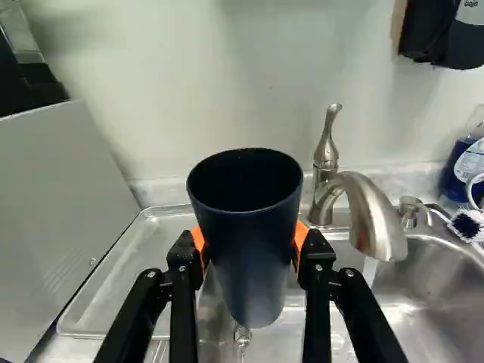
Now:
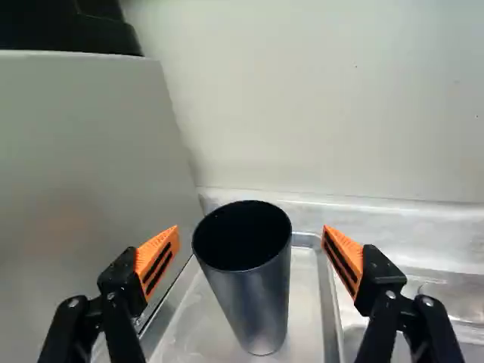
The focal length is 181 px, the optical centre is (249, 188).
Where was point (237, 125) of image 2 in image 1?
[149, 134]
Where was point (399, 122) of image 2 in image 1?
[242, 129]
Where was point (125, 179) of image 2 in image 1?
[70, 177]
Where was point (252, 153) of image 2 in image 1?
[164, 152]
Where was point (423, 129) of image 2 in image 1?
[254, 132]
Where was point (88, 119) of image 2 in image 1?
[44, 145]
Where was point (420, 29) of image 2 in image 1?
[236, 80]
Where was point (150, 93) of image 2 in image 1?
[78, 122]
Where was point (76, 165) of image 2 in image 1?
[41, 171]
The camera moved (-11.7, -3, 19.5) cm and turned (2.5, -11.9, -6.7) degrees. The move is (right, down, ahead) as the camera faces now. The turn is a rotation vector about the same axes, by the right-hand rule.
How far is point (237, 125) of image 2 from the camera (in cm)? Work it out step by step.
In image 1: (149, 134)
Lens distortion: small
Without the rotation = (149, 134) rotated by (-2.5, 11.9, 6.7) degrees = (200, 138)
Parallax in x = 200 - 237 = -37 px
Pixels from centre = 200 - 249 = -49 px
Depth = (focal length · move right - pixels from centre · move ahead) / parallax = (181 · (-11.7) - (-49) · 19.5) / (-37) = (-2117.7 - (-955.5)) / (-37) = -1162.2 / (-37) = 31.4 cm
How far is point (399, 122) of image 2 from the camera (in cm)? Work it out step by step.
In image 1: (242, 129)
Lens distortion: small
Without the rotation = (242, 129) rotated by (-2.5, 11.9, 6.7) degrees = (286, 138)
Parallax in x = 286 - 399 = -113 px
Pixels from centre = 286 - 249 = 37 px
Depth = (focal length · move right - pixels from centre · move ahead) / parallax = (181 · (-11.7) - 37 · 19.5) / (-113) = (-2117.7 - 721.5) / (-113) = -2839.2 / (-113) = 25.1 cm
